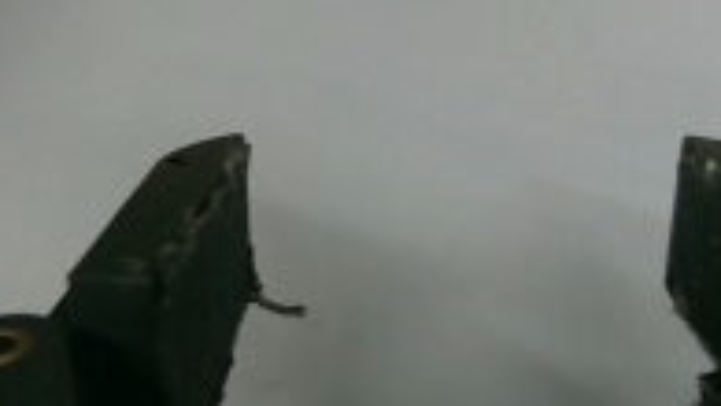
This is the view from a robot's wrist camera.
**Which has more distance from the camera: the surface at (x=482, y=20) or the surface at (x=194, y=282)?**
The surface at (x=482, y=20), it's more distant.

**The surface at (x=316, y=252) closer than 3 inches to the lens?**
No.

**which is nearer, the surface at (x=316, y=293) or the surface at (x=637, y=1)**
The surface at (x=316, y=293) is closest.

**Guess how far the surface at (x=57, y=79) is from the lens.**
The camera is 5.8 inches from the surface at (x=57, y=79).

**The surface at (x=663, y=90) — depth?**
Looks like 5.7 inches.

